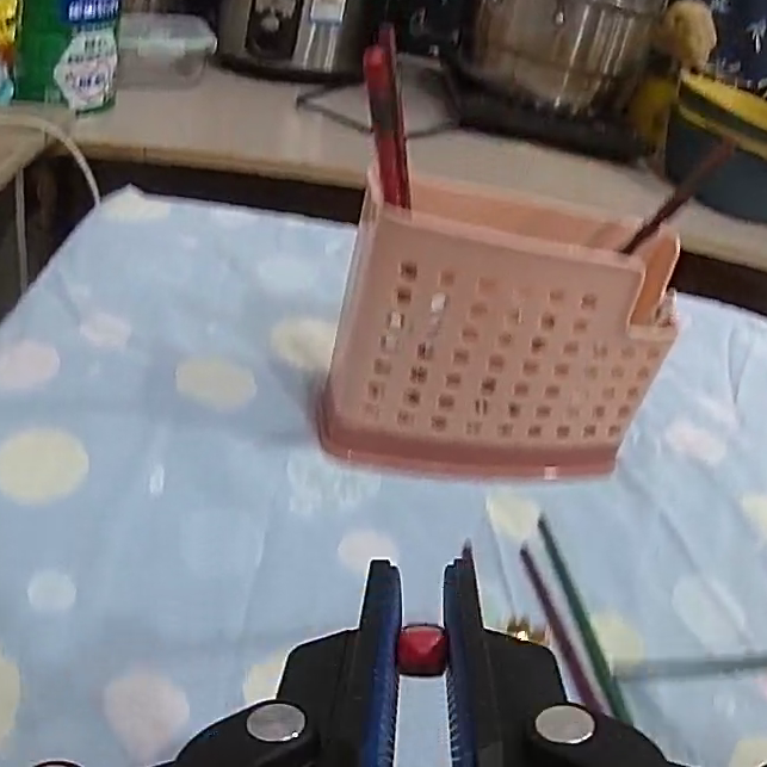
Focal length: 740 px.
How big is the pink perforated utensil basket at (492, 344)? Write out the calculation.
Real size ≈ 15.7 cm
Opposite edges: (476, 476), (532, 201)
Apparent size = √((532 - 476)² + (476 - 201)²) = 281 px
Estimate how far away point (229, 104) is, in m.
0.830
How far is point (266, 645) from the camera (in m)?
0.296
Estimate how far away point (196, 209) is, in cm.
60.6
